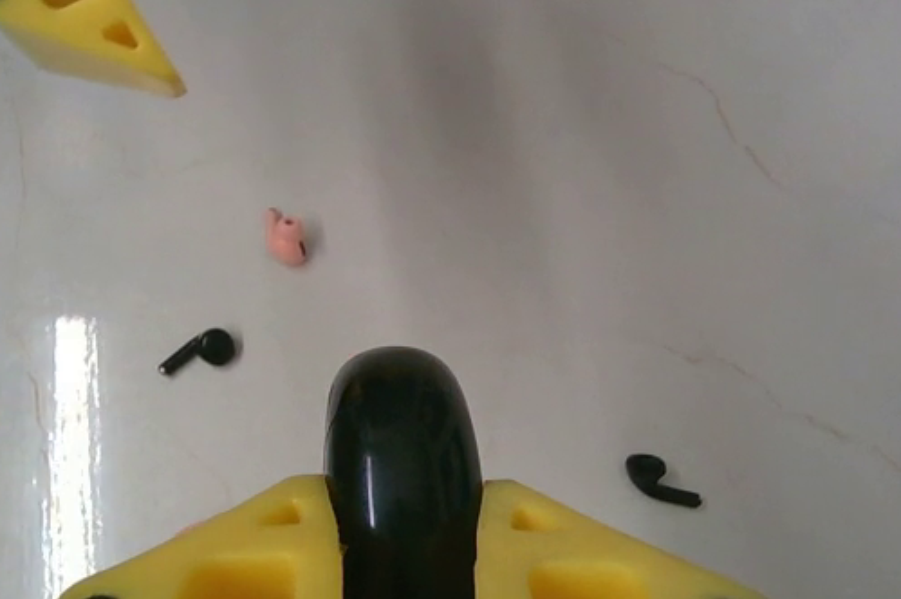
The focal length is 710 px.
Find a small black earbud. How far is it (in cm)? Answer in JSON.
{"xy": [645, 466], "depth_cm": 28.1}
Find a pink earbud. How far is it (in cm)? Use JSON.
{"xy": [284, 230], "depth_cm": 31.5}
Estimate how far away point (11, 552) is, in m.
0.271
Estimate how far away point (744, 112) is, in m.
0.369
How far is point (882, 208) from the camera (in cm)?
34.5
